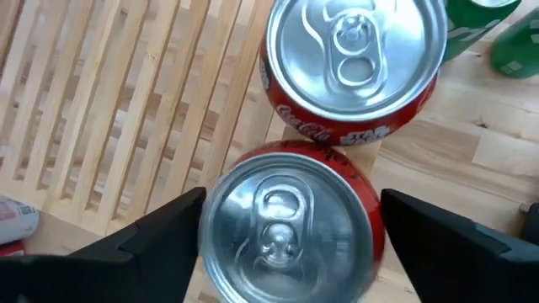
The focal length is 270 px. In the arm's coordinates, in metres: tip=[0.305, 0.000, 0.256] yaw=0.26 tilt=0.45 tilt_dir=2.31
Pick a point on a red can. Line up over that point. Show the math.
Red can: pixel (286, 227)
Going straight down, the gripper lands at: (301, 197)
Offset right in the picture ≈ -0.002 m
Offset up in the picture ≈ -0.007 m
Picture right, in the arm's axes = (cos(yaw), sin(yaw)) = (cos(0.26), sin(0.26)) = (0.966, 0.257)
Picture up, in the arm's axes = (-sin(yaw), cos(yaw)) = (-0.257, 0.966)
Move = offset right × picture right + offset up × picture up = -0.002 × (0.966, 0.257) + (-0.007) × (-0.257, 0.966) = (0.000, -0.007) m
Target = tip + move = (0.305, 0.000) + (0.000, -0.007) = (0.305, -0.007) m
Distance to move = √(0.000² + (-0.007)²) = 0.007 m
Lined up before moving (within 0.02 m)? 0.007 < 0.02, so yes
